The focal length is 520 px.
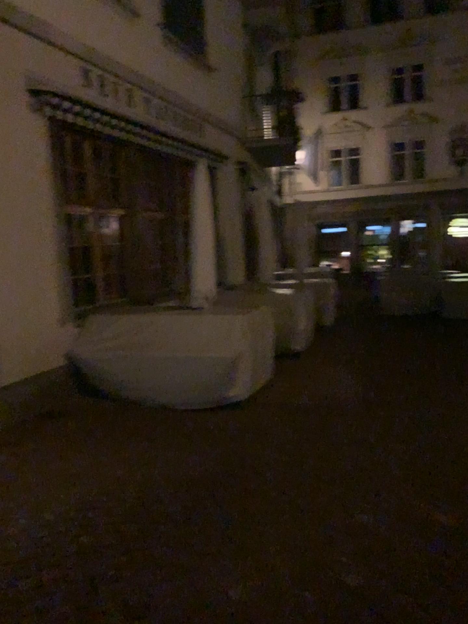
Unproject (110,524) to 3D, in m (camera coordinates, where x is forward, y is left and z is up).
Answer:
(2.94, 0.69, -1.23)

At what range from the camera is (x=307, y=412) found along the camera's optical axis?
4922mm

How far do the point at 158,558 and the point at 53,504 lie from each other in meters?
0.88

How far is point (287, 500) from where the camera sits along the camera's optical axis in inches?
128

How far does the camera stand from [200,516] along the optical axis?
3.03 meters

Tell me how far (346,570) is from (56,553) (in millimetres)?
1466

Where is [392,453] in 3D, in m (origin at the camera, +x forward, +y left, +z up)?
(4.01, -1.22, -1.14)

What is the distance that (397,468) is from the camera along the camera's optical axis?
3766 millimetres

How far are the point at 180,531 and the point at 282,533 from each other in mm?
564

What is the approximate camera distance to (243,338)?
4812 millimetres

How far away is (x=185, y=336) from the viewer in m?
4.96

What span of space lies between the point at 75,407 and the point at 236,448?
5.90 feet

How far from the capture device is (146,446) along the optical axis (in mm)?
4070

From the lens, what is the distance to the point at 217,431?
4.42 m

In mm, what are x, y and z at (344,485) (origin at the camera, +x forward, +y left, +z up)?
(3480, -737, -1198)

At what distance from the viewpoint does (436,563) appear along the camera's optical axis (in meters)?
2.67
